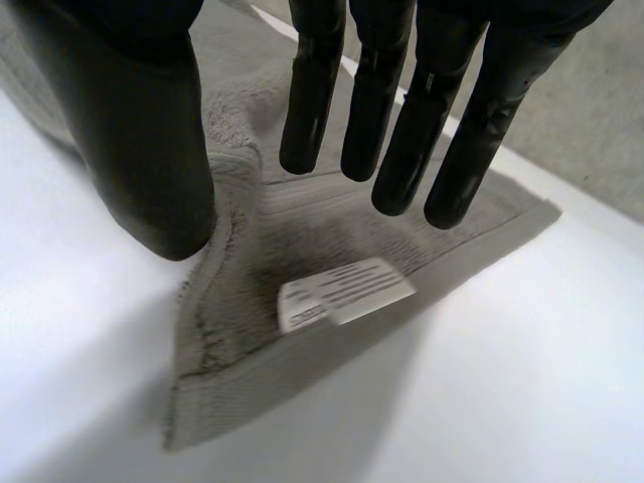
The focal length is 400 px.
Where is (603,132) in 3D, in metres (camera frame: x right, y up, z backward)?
(0.377, 0.140, -0.519)

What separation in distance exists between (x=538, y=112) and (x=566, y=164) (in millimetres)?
83

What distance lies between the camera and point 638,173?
0.515 meters

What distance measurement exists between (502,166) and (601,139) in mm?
142

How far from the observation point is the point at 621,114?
19.85 inches

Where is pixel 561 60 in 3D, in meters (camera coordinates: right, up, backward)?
(0.320, 0.233, -0.516)

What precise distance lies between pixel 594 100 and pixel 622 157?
85 millimetres

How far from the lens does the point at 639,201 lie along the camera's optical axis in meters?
0.524

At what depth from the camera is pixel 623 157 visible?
0.518 metres

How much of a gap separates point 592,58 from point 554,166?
0.141 meters

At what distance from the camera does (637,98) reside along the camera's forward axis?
491 mm

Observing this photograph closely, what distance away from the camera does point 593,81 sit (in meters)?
0.507

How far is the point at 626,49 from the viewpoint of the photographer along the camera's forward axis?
48.1 cm

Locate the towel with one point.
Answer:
(332,231)

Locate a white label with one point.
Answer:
(342, 292)

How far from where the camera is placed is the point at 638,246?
17.21 inches
